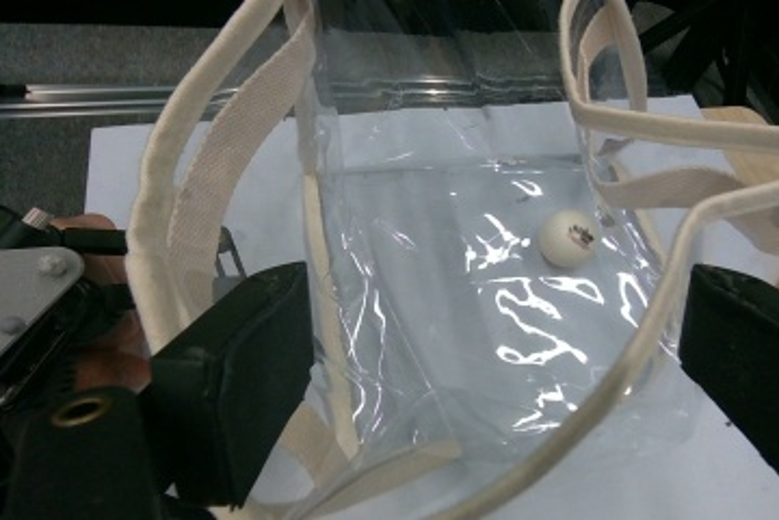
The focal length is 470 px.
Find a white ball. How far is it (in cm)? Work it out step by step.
Position in the image: (568, 235)
Opposite edges: (539, 239), (596, 239)
Span in pixels = 596 - 539 = 57 px
True span ≈ 4.4 cm
Distance from the camera = focal length * true span / span in pixels = 470 * 4.4 / 57 = 36.3 cm
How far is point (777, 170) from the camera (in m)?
0.447
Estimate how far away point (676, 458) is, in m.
0.288
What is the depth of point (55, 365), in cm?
16.7
